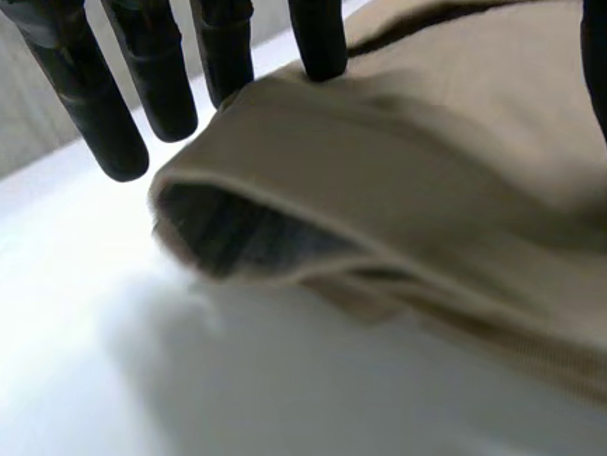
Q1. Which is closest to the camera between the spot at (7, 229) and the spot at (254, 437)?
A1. The spot at (254, 437).

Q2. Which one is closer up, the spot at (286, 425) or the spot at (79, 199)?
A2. The spot at (286, 425).

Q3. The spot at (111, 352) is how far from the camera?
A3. 0.268 m.

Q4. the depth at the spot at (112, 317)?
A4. 0.290 m.

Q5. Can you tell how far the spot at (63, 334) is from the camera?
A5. 0.288 m.

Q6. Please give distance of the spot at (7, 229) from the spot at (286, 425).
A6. 0.279 m.

